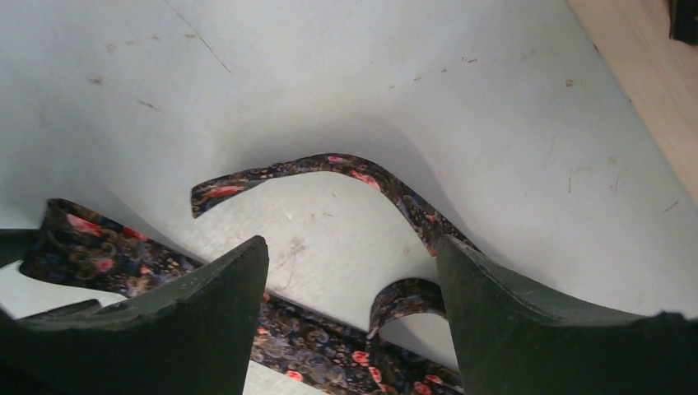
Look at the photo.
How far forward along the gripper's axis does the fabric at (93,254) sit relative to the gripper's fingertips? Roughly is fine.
roughly 0.03 meters

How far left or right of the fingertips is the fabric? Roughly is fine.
0.15 meters left

